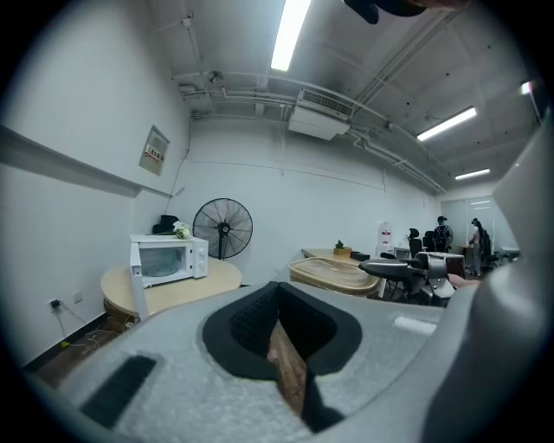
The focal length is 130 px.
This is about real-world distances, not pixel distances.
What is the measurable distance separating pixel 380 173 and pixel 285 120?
2541mm

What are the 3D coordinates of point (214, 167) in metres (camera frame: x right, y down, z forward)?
(-1.061, -0.893, 2.025)

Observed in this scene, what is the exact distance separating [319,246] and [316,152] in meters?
1.799

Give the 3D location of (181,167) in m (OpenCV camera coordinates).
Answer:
(-1.607, -0.886, 1.846)

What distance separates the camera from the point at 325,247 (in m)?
2.359

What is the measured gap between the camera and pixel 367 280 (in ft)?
0.598

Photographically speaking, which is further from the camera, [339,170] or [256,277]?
[339,170]

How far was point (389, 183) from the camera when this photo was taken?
105.72 inches

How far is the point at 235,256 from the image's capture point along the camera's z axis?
2.084 meters

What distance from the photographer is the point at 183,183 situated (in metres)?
1.904

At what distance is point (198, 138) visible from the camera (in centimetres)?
195.6

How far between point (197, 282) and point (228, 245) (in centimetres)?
100.4

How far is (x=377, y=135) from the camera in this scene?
89.43 inches

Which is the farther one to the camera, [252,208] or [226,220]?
[252,208]

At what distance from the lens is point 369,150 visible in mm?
2094

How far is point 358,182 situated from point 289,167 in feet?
5.113

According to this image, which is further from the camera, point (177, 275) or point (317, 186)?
point (317, 186)

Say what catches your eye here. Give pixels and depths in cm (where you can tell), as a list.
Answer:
- container (338,275)
- microwave (169,257): 79.9 cm
